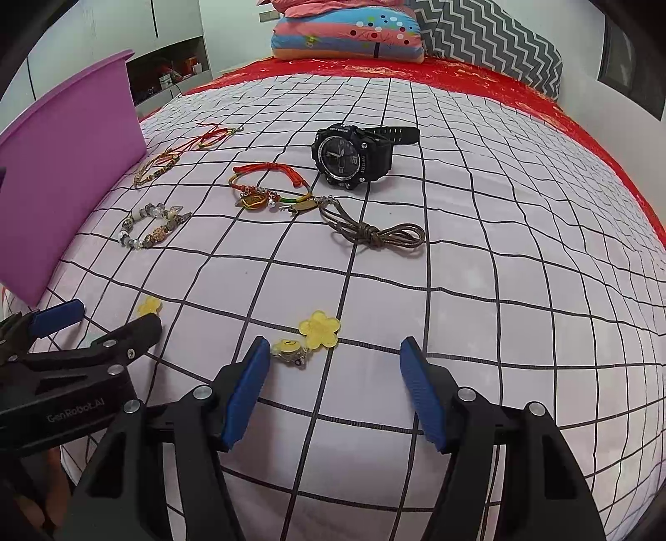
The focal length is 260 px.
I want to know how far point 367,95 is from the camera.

It's roughly 36.5 cm from the lens.

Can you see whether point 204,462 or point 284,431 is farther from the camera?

Point 284,431 sits farther back.

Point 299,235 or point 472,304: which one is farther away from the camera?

Point 299,235 is deeper.

